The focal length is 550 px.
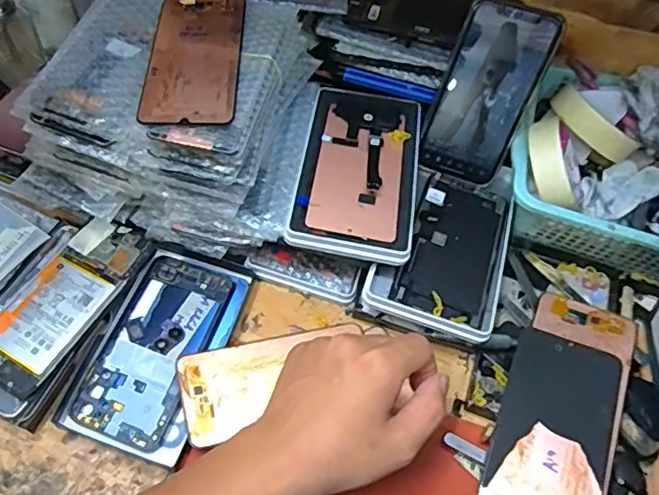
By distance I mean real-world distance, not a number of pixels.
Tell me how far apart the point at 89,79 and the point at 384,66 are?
0.256m

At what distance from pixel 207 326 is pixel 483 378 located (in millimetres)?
223

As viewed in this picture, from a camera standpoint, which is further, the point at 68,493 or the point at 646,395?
the point at 646,395

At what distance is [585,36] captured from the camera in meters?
0.542

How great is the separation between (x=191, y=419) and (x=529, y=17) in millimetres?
411

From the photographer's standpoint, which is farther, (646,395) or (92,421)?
(646,395)

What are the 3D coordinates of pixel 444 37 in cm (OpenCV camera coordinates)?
(9.5, -18.1, 49.4)

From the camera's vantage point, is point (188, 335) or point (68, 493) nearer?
point (68, 493)

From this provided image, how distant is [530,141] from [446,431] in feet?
0.822

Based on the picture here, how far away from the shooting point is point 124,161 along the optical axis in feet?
1.343

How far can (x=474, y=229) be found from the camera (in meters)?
0.495

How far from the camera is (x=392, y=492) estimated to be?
39.9 centimetres

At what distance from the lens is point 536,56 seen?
480mm

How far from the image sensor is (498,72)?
0.490 meters

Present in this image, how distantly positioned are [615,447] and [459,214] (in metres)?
0.206

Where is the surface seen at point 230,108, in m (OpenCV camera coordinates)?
(-0.074, -0.101, 0.393)

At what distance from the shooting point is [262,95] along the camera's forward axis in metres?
0.415

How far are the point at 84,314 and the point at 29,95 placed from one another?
17.5cm

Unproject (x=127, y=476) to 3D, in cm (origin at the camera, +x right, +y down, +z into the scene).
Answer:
(-14.5, 16.3, 37.5)

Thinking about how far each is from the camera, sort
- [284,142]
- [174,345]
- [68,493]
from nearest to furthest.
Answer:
1. [68,493]
2. [174,345]
3. [284,142]

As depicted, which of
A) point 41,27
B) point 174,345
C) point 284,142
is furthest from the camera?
point 41,27

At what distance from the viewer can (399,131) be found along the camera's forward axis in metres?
0.505

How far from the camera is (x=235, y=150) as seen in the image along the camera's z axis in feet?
1.256
